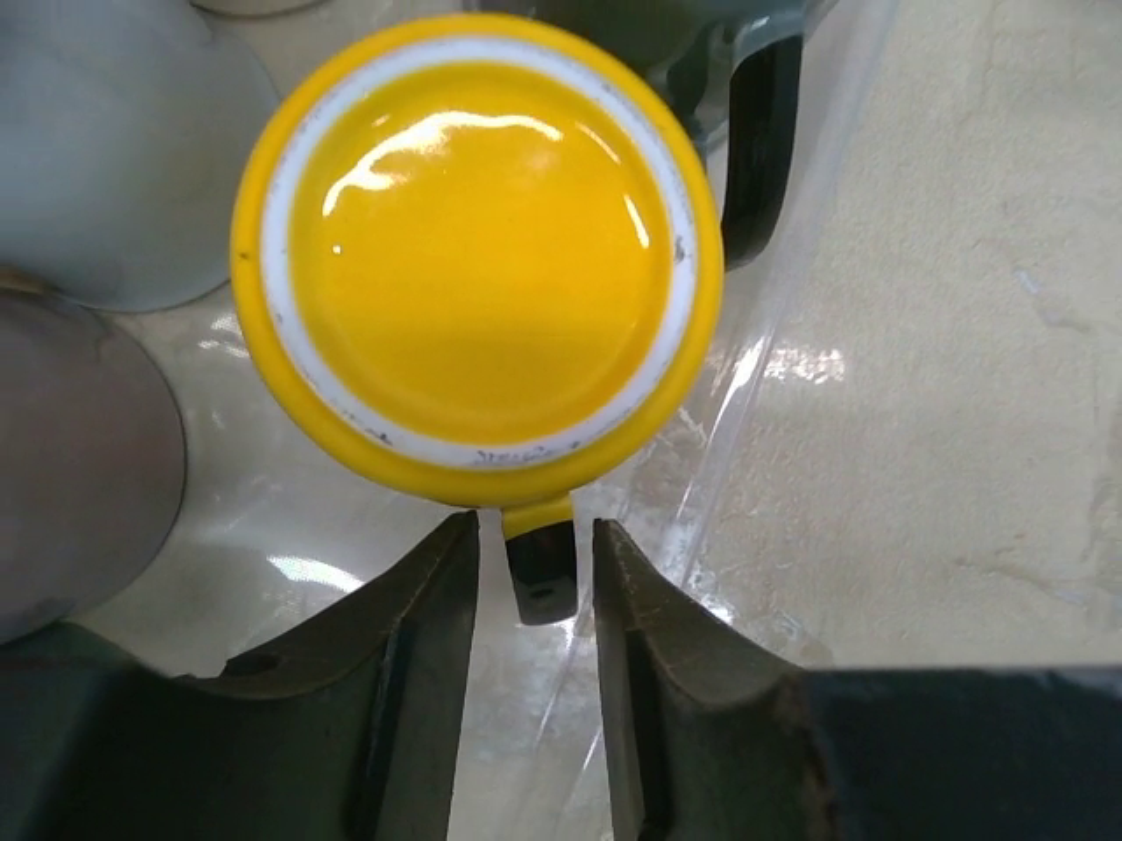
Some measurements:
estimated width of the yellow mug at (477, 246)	7.9 centimeters.
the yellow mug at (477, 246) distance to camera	11.0 centimeters.
